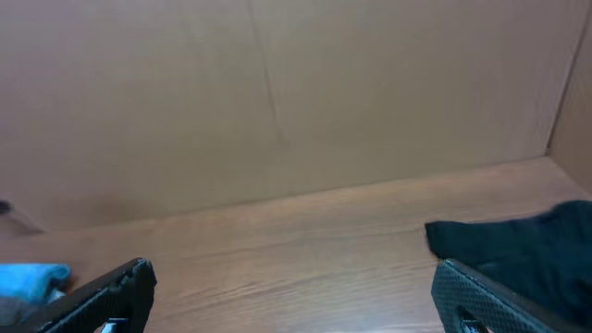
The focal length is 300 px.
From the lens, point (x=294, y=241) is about 74 cm away.
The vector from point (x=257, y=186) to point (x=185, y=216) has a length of 24 cm.
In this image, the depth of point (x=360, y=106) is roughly 71 cm.
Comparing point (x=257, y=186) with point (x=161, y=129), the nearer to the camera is point (x=161, y=129).
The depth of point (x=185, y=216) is 89 cm.
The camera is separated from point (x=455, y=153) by 80 cm.
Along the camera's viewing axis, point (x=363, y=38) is 62 cm out.
